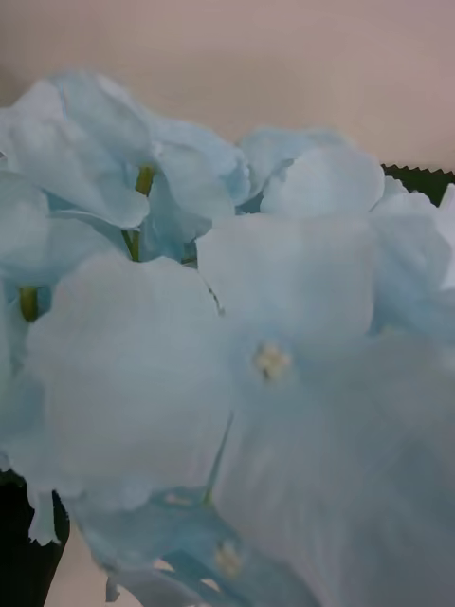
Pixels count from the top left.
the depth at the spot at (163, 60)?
approximately 0.132 m

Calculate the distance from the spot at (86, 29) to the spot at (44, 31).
approximately 0.015 m

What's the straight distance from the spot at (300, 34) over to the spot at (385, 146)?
approximately 0.050 m

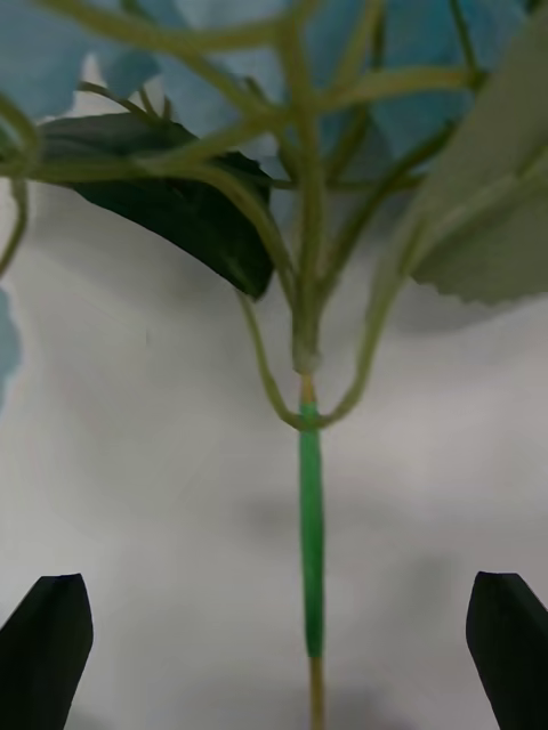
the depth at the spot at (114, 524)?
approximately 0.163 m

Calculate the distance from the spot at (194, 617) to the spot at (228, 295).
approximately 0.119 m

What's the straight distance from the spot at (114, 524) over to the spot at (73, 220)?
approximately 0.106 m

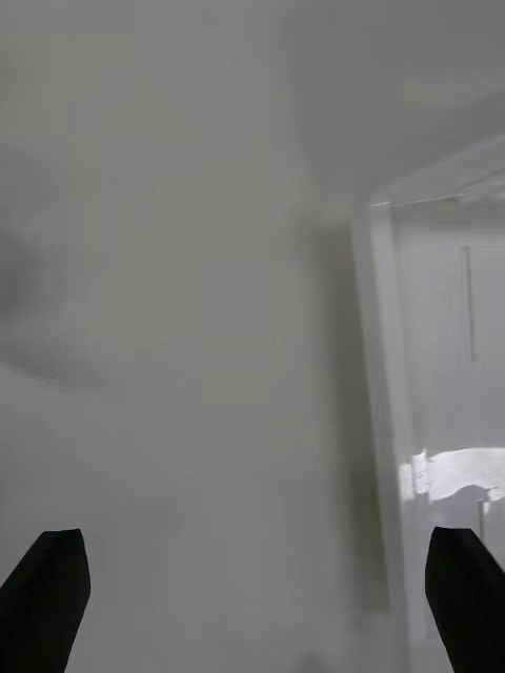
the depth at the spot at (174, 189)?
approximately 0.241 m

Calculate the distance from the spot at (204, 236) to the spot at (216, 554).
approximately 0.215 m

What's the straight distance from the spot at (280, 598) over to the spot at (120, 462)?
approximately 0.154 m

